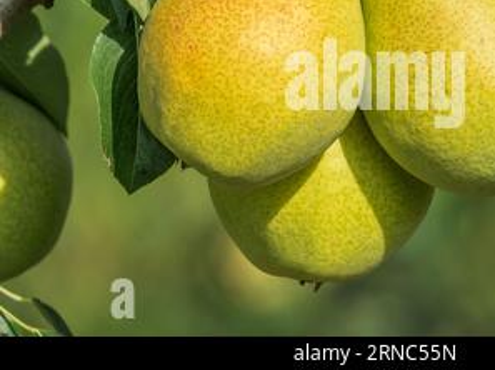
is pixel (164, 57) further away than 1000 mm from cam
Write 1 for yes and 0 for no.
0
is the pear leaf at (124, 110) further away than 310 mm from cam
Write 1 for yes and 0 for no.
1
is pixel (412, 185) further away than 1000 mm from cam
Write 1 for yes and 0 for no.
0
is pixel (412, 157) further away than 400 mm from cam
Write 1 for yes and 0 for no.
1
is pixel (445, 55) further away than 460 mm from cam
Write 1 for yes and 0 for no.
1
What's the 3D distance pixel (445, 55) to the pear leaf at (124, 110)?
4.7 in
